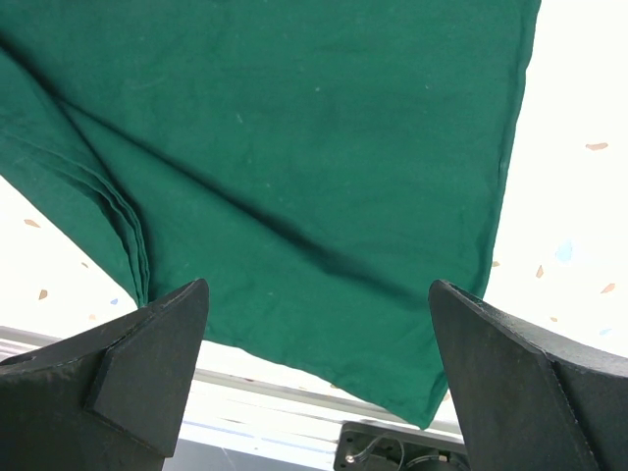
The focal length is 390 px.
Lateral offset, tool tip to the cloth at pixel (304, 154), in cm? Answer: 1.1 cm to the left
Along the gripper's pointing direction, how far is the fingertip plane from the cloth, in cm? Answer: 14.2 cm
